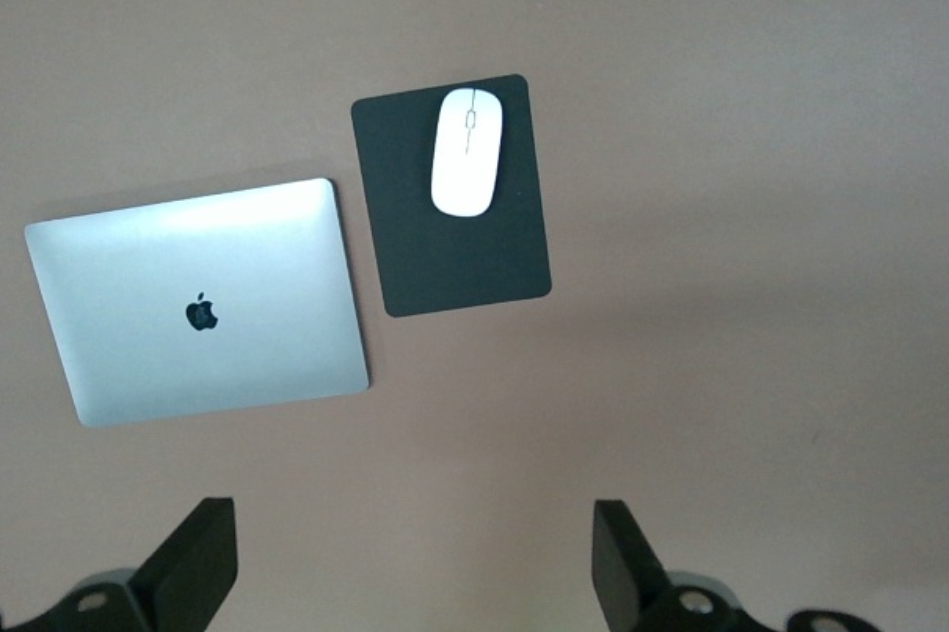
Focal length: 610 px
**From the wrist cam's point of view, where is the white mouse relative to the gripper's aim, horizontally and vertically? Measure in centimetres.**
right 2.5 cm and up 18.5 cm

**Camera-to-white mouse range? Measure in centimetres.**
54.3 cm

